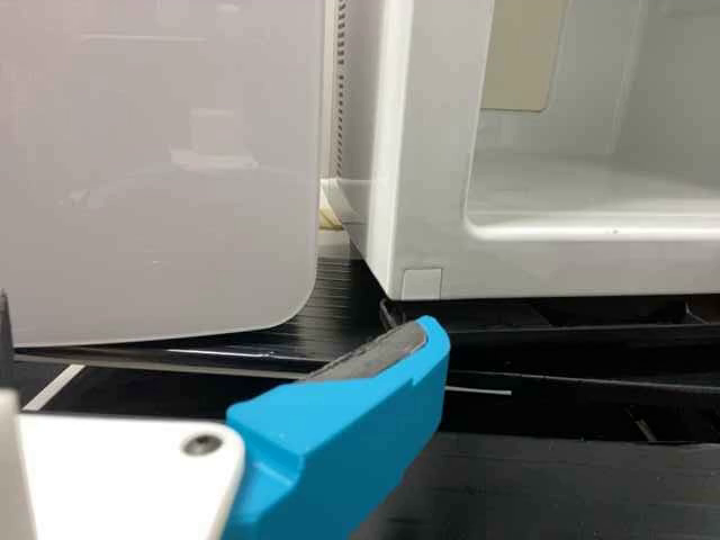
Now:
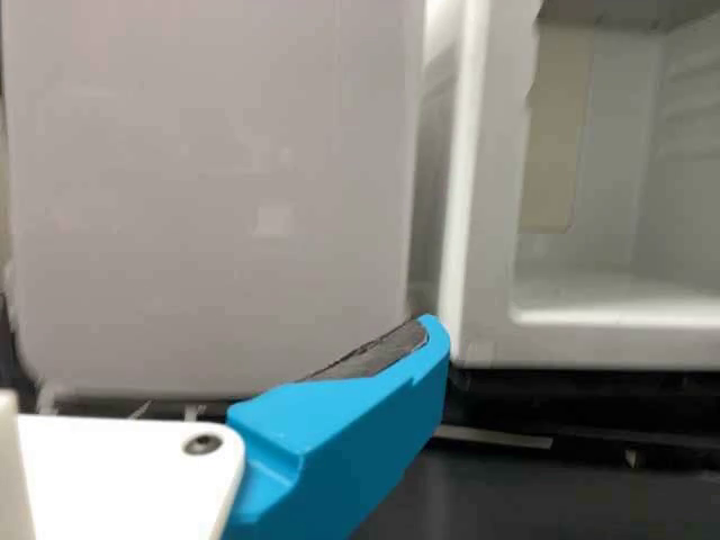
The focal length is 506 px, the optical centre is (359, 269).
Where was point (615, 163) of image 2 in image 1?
[607, 23]
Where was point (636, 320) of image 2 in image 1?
[633, 230]
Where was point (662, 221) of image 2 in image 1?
[657, 97]
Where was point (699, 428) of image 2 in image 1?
[698, 364]
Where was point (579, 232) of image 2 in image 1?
[558, 114]
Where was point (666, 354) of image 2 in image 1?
[668, 276]
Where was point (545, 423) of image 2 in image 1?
[505, 366]
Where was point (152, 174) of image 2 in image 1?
out of view
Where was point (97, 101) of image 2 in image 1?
out of view
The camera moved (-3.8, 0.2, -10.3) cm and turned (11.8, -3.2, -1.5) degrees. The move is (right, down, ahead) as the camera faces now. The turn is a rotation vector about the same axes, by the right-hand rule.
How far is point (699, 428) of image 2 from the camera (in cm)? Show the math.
Same point in image 1: (698, 364)
Lens distortion: small
Without the rotation = (698, 364) rotated by (-11.8, 3.2, 1.5) degrees = (761, 495)
Disparity in y = 495 - 428 = 67 px
Pixels from centre = 495 - 269 = 226 px
Depth = (focal length × move down - pixels from centre × move ahead) / disparity = (506 × 0.2 - 226 × (-10.3)) / 67 = (101.2 - (-2327.8)) / 67 = 2429 / 67 = 36.3 cm
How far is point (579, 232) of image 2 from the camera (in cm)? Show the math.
Same point in image 1: (558, 114)
Lens distortion: small
Without the rotation = (558, 114) rotated by (-11.8, 3.2, 1.5) degrees = (585, 226)
Disparity in x = 585 - 579 = 6 px, too small to triangulate
Depth ≈ 63.5 cm
